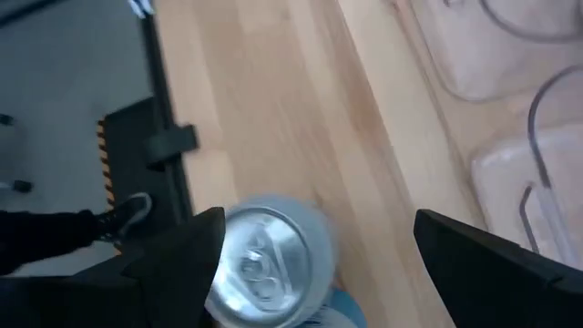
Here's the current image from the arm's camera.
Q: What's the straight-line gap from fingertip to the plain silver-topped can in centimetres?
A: ~3.9 centimeters
